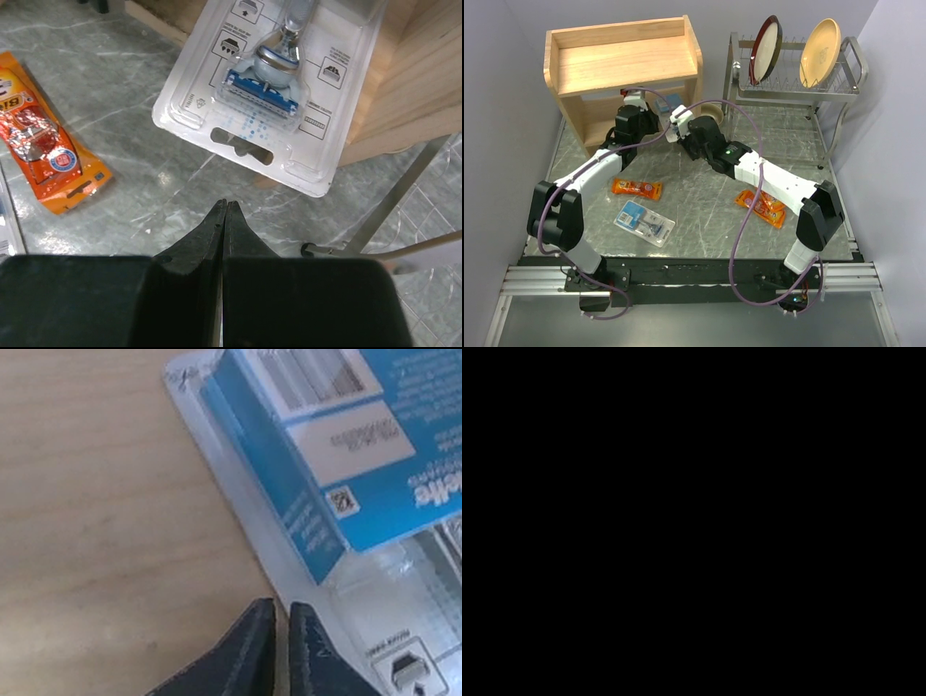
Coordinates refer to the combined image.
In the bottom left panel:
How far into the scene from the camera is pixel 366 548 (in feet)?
0.442

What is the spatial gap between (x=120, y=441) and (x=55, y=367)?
0.091ft

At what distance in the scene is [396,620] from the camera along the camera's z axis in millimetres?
156

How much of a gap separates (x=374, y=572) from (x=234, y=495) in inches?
1.68

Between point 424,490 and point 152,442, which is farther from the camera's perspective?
point 152,442

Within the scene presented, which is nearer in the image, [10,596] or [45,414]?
[10,596]

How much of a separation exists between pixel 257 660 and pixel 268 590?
0.054 metres

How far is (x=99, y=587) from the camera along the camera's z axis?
5.85 inches

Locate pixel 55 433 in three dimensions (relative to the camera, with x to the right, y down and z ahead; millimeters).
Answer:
(-44, -23, 164)

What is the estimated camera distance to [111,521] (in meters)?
0.156

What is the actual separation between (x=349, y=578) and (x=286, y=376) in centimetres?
5.4

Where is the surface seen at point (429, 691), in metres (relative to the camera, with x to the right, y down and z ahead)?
(0.050, 0.043, 0.149)

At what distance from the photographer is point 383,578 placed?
161 millimetres

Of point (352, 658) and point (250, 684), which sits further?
point (352, 658)

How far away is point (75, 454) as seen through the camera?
0.533 ft

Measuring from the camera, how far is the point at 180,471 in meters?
0.166

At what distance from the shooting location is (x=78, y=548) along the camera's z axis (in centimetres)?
15.2
